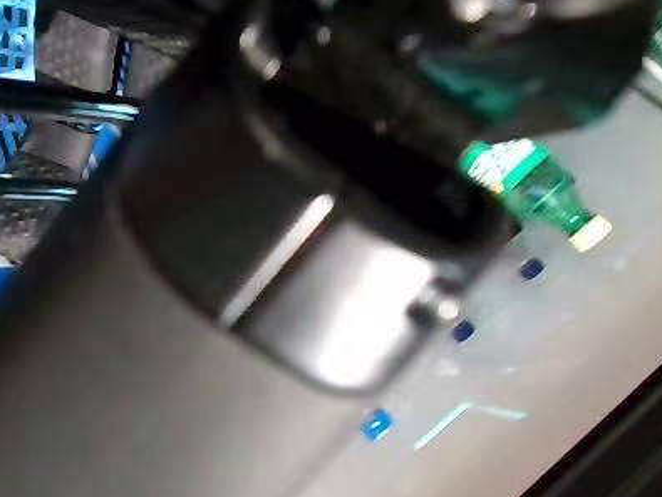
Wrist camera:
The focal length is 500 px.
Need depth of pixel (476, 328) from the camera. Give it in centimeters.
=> Roughly 61.7 centimeters.
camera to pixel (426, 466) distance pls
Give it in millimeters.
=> Close to 574 millimeters.
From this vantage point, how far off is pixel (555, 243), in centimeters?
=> Pixel (555, 243) sits about 63.4 centimeters away.
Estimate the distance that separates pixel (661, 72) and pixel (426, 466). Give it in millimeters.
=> I'd say 567 millimeters.
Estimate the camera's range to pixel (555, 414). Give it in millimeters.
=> Depth: 565 millimeters.
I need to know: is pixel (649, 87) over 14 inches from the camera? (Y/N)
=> Y
